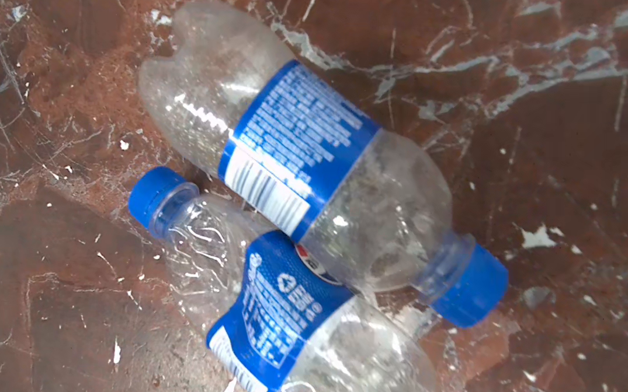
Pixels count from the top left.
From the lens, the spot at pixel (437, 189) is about 0.148 metres away.
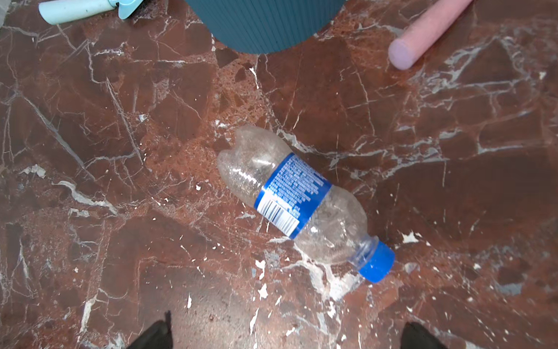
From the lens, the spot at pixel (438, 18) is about 0.214 metres away.
